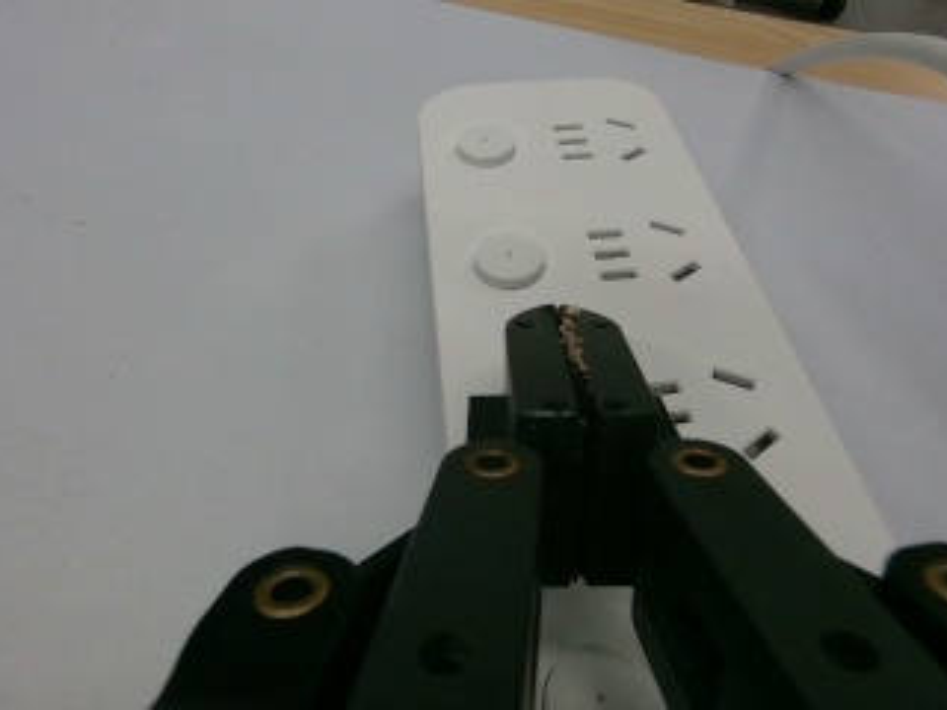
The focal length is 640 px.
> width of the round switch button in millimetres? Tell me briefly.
roughly 14 millimetres
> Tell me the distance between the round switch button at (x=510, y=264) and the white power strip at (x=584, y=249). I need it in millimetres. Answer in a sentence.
That's roughly 17 millimetres.
